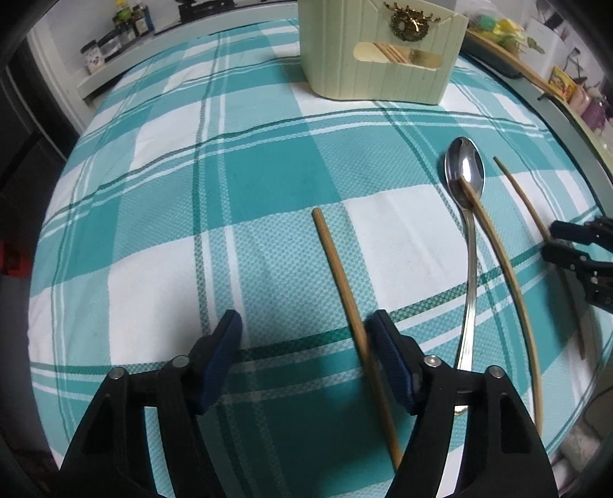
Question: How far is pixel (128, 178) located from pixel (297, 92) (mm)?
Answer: The direct distance between pixel (128, 178) and pixel (297, 92) works out to 186mm.

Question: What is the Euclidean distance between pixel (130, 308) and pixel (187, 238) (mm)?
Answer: Pixel (130, 308) and pixel (187, 238) are 62mm apart.

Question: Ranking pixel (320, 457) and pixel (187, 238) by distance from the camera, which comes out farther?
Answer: Between pixel (320, 457) and pixel (187, 238), the one lying at greater depth is pixel (187, 238).

